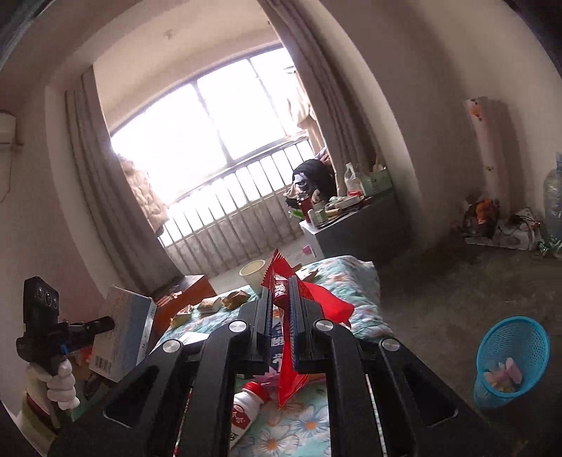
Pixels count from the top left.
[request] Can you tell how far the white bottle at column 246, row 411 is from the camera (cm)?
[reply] 21.6 centimeters
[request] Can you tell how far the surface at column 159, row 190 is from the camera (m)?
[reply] 2.228 meters
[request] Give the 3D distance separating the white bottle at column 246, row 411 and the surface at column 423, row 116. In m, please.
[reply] 1.509 meters
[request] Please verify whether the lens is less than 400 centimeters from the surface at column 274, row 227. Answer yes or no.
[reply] yes
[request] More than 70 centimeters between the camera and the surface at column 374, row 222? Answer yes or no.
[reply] yes
